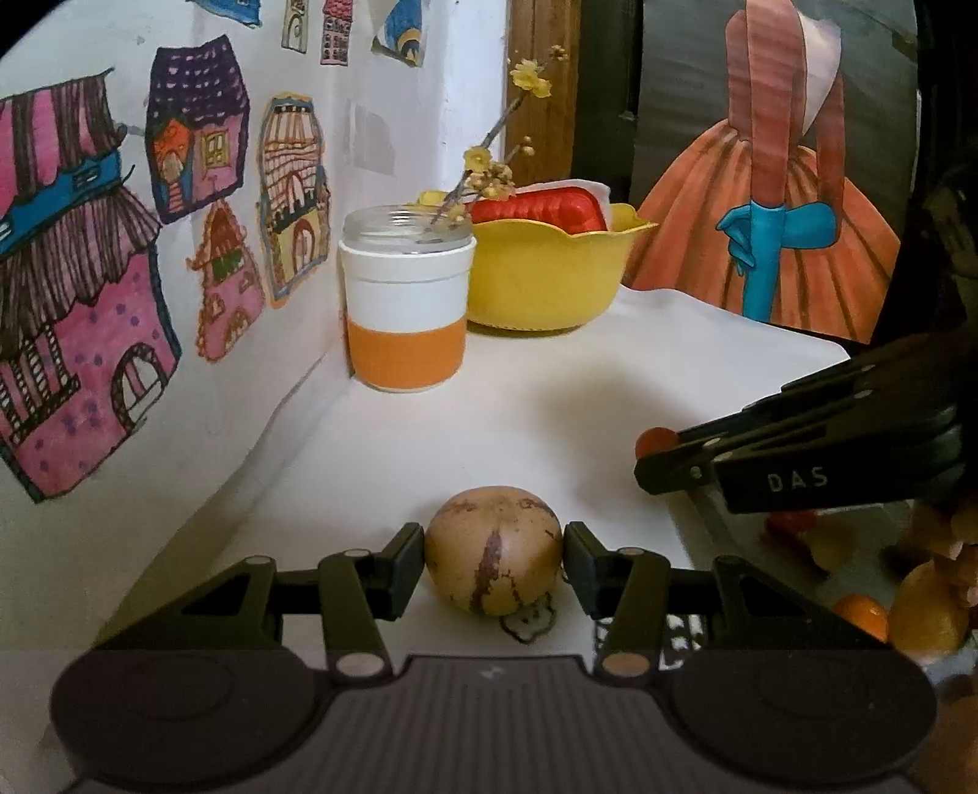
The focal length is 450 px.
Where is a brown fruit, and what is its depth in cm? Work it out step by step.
Location: (494, 544)
Edge pixels: (493, 486), (493, 615)
Span in the image = 615 − 486 = 129 px
True span ≈ 4.3 cm
Distance from the camera = focal length × true span ÷ span in the image = 450 × 4.3 ÷ 129 = 15.0 cm
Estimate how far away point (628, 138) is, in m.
0.58
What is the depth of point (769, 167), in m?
0.56
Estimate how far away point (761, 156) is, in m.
0.55
